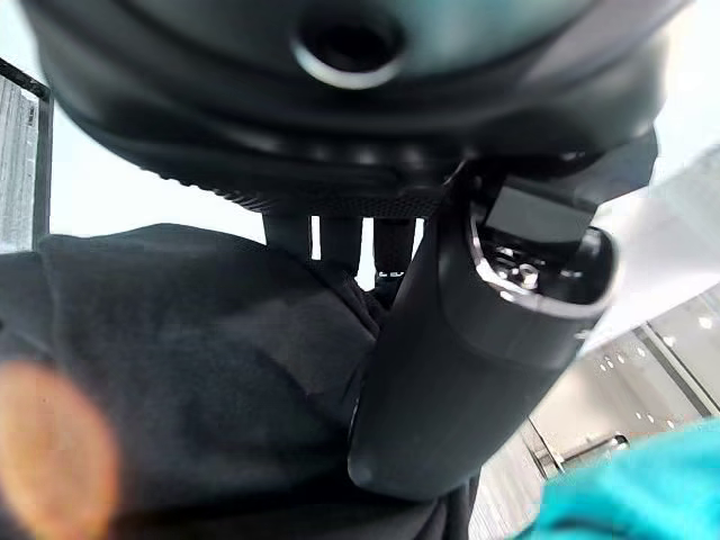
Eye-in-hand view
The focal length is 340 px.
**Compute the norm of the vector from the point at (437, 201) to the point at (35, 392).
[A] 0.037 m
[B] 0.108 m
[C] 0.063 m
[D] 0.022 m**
[B]

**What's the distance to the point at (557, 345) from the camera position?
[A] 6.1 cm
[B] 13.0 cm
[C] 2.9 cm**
[A]

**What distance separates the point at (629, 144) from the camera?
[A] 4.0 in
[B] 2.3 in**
[B]

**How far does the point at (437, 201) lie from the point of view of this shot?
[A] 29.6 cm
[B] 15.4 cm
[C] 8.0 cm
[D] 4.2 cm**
[C]

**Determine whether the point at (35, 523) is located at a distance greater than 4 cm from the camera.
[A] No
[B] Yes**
[B]

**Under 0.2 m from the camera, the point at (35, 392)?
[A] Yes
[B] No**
[A]

